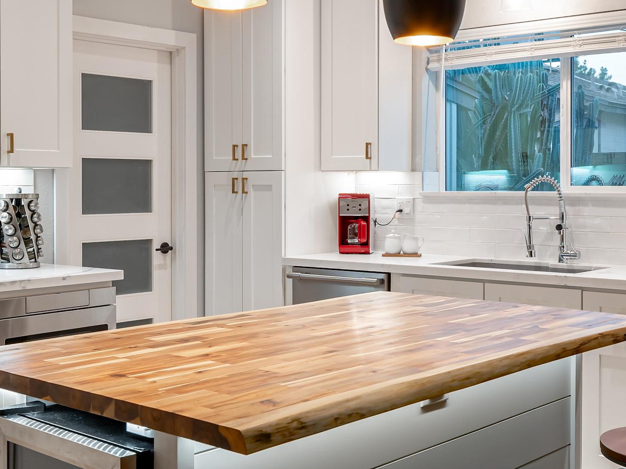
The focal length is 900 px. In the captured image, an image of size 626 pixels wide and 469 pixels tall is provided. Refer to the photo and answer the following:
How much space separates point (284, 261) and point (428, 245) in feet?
2.88

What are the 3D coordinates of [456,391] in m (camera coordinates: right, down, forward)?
(0.36, 0.40, 2.30)

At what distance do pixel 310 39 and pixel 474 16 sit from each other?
0.95m

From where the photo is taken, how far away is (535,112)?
502cm

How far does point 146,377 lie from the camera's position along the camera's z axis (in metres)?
1.85

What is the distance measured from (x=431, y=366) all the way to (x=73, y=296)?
8.36 ft

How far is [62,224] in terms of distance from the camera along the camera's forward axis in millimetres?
4772

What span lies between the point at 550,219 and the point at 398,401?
10.9ft

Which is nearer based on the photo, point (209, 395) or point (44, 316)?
point (209, 395)

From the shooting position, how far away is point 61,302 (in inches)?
161

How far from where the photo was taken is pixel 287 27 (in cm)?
512

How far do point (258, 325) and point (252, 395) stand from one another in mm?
915

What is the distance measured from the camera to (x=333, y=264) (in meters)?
4.89

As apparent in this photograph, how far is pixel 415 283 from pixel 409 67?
1441 millimetres

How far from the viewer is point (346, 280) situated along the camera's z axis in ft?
15.8

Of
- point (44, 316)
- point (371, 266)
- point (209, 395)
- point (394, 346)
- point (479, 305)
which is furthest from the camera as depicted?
point (371, 266)

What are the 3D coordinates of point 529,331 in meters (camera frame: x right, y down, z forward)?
(0.59, 0.26, 2.47)

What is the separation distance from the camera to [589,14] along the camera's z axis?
185 inches

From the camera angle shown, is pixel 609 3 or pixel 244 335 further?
pixel 609 3

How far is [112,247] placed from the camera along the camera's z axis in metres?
5.18

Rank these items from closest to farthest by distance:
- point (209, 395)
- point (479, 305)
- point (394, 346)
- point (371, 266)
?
point (209, 395) < point (394, 346) < point (479, 305) < point (371, 266)

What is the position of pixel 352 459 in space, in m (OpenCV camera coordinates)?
(0.09, 0.52, 2.10)

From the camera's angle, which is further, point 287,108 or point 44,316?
point 287,108
